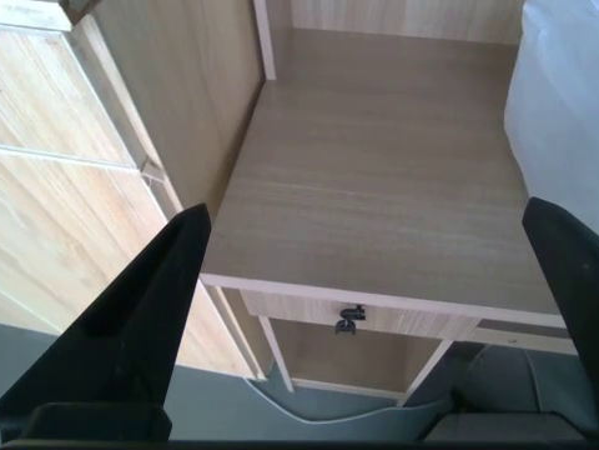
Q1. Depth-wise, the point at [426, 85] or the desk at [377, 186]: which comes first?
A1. That's the desk at [377, 186].

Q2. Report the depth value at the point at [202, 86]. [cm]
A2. It's roughly 43.9 cm from the lens.

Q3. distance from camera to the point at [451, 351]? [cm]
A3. I'd say 104.6 cm.

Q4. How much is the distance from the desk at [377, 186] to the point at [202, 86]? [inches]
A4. ~8.7 in

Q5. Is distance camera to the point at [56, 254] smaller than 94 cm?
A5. yep

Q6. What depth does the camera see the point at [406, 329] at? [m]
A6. Maybe 0.513 m.

